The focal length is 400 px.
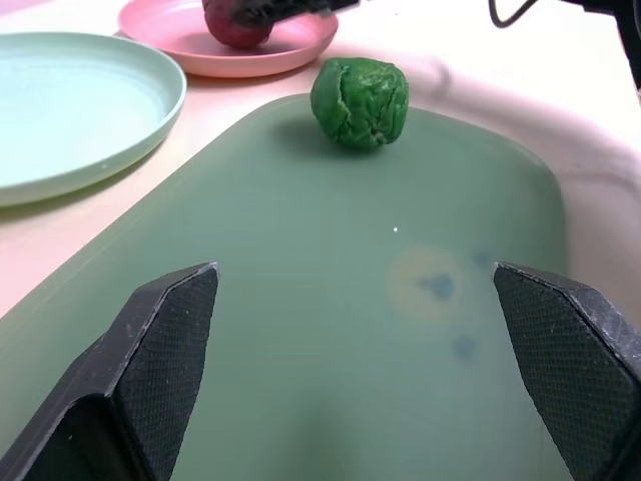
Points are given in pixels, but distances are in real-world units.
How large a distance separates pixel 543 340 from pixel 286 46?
357 millimetres

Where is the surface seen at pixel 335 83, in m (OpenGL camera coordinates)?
(0.008, 0.090, -0.225)

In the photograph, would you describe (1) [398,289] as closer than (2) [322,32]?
Yes

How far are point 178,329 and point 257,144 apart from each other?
196 mm

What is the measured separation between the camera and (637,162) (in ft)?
0.904

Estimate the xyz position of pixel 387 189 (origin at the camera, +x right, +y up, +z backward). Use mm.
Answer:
(38, 30, -227)

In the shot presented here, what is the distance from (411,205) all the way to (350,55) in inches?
8.63

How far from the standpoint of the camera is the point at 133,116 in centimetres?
26.8

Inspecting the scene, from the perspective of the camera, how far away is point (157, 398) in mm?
67

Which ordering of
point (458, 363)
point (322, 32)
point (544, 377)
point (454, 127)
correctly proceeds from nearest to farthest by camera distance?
point (544, 377) → point (458, 363) → point (454, 127) → point (322, 32)

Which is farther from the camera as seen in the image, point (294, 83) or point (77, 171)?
point (294, 83)

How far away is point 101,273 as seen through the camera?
17.8 cm

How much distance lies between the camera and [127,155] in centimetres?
22.4

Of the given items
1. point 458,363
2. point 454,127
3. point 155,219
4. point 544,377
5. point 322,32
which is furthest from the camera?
point 322,32

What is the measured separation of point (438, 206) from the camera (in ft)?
0.721

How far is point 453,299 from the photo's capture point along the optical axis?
0.176 meters

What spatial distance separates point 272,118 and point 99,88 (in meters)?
0.134

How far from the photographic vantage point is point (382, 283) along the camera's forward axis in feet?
0.592

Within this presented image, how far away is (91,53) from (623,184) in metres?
0.402

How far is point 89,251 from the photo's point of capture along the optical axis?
18.7cm

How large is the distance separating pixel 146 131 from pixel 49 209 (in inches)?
3.11

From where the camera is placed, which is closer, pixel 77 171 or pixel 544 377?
pixel 544 377

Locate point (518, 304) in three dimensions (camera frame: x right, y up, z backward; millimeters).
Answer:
(45, -14, -89)
